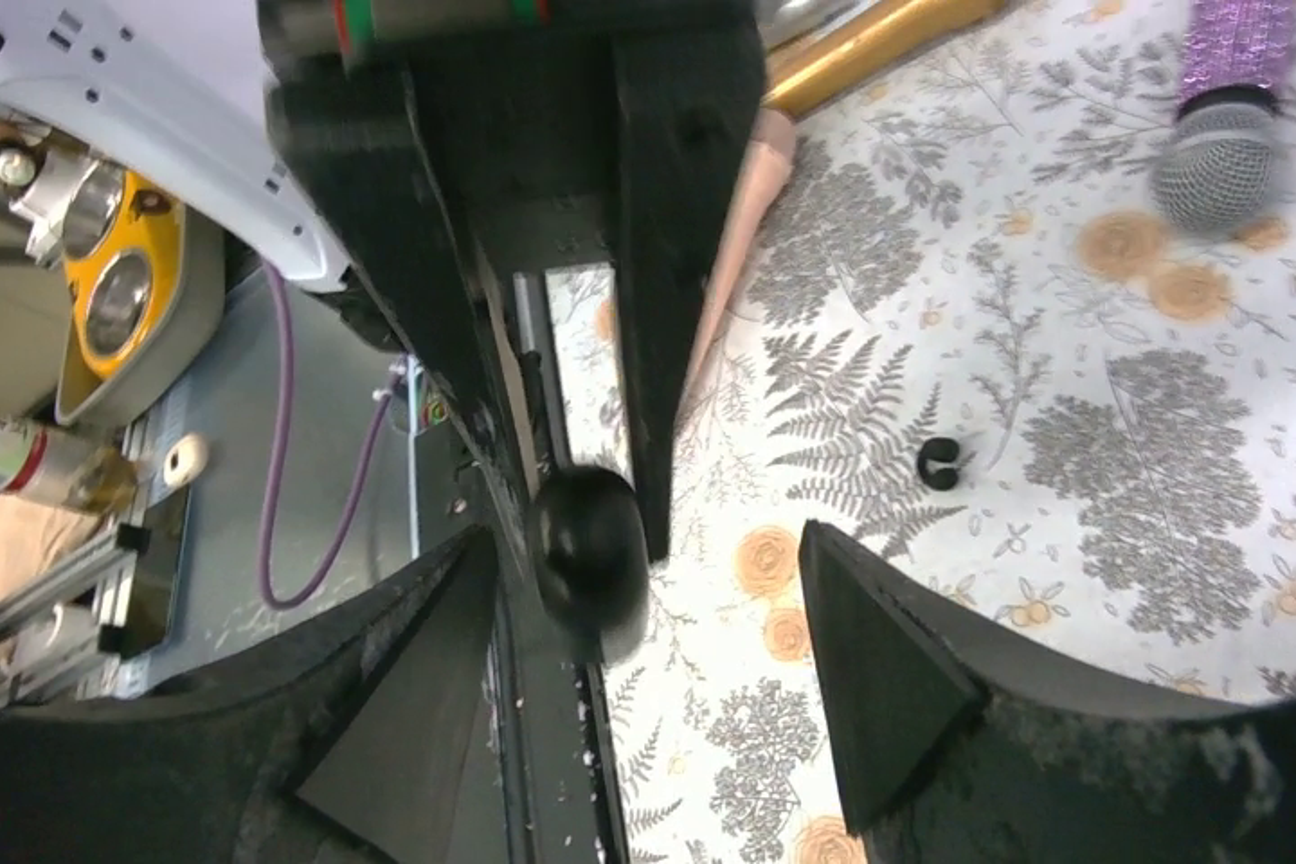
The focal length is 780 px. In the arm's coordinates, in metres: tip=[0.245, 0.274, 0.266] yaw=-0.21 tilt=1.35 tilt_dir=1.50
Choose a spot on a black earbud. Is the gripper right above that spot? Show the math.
Black earbud: pixel (938, 450)
Spot straight below the gripper: (947, 689)
Error right in the picture: about 0.015 m
Error up in the picture: about 0.112 m
Picture right, in the arm's axes = (cos(yaw), sin(yaw)) = (cos(-0.21), sin(-0.21)) = (0.978, -0.208)
Picture up, in the arm's axes = (-sin(yaw), cos(yaw)) = (0.208, 0.978)
Move = error right * picture right + error up * picture up = 0.015 * (0.978, -0.208) + 0.112 * (0.208, 0.978) = (0.038, 0.106) m
Goal = tip + move = (0.245, 0.274) + (0.038, 0.106) = (0.283, 0.380) m
Distance to move = sqrt(0.038^2 + 0.106^2) = 0.113 m
Lined up (within 0.02 m)? 0.113 >= 0.02, so no
